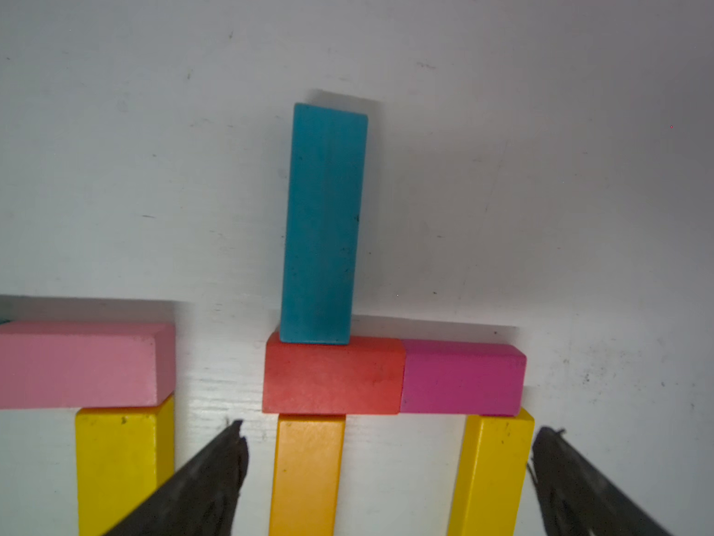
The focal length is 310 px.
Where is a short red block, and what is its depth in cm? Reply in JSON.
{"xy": [321, 370], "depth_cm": 13.3}
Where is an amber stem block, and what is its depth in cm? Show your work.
Location: (305, 476)
Edge pixels: (273, 478), (339, 483)
Size in pixels = sqrt((339 - 273)^2 + (483 - 478)^2) = 66 px
Physical size: about 2.9 cm
Depth = focal length * physical size / size in pixels = 310 * 2.9 / 66 = 13.6 cm
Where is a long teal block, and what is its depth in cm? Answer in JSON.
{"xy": [322, 221], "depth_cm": 12.5}
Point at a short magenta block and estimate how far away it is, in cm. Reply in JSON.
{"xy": [461, 378], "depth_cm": 14.4}
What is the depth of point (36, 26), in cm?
11.5
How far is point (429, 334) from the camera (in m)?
0.154
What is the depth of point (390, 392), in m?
0.139
